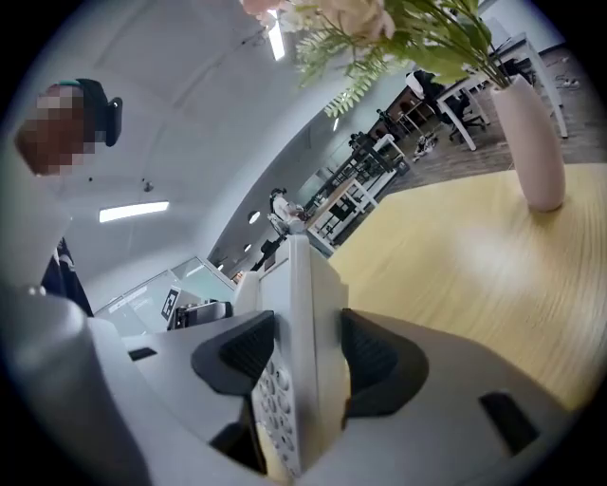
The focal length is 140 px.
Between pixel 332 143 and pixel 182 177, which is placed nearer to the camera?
pixel 182 177

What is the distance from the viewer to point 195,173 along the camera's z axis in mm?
2901

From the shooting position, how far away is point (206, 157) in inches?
110.54

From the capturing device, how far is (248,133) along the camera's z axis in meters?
2.71

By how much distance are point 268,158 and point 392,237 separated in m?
3.29

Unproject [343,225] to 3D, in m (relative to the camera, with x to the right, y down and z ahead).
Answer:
(0.839, -0.349, 3.128)

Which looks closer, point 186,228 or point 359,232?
point 359,232

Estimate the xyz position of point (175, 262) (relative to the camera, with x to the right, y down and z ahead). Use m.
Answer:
(-3.128, 0.515, 2.719)

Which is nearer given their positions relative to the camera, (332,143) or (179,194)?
(179,194)

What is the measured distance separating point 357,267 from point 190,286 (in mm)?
3781

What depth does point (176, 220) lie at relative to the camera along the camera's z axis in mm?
3234

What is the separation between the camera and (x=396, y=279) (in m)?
0.21

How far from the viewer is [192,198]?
3082 mm

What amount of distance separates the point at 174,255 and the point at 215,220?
4.526ft

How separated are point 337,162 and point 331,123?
5.243 feet

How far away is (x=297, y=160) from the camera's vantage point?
4932 millimetres

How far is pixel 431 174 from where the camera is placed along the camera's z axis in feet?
5.12

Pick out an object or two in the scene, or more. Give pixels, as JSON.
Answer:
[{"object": "vase", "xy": [526, 142]}]
